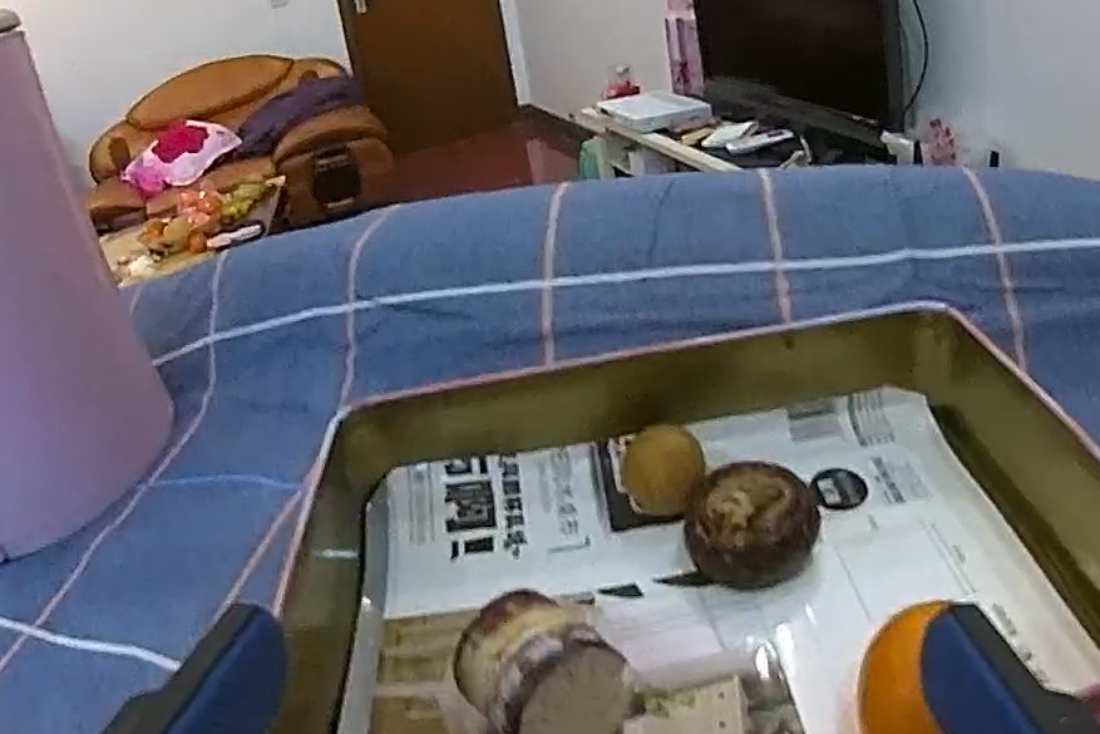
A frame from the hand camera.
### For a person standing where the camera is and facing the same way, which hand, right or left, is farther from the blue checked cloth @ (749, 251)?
left

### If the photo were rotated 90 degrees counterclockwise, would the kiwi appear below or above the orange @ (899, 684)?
below

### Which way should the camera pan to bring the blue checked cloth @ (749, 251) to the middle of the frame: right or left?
right

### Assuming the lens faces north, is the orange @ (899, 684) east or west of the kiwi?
east

